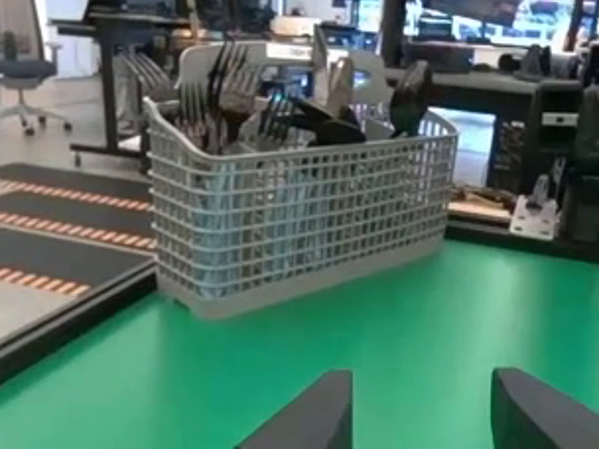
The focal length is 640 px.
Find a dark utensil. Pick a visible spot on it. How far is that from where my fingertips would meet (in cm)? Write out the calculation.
Where the fingertips would meet: at (431, 403), depth ≈ 11.0 cm
Dark utensil: at (412, 91), depth ≈ 61.4 cm
Forward = object depth - fingertip depth = 61.4 - 11.0 = 50.4 cm
Right of the fingertips ≈ 2.9 cm
Down from the fingertips ≈ -21.2 cm
Total distance = √(forward² + right² + down²) = √(50.4² + 2.9² + (-21.2)²) = 54.8 cm
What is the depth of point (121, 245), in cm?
285.4
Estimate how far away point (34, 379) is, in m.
0.405
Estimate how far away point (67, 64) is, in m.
5.355
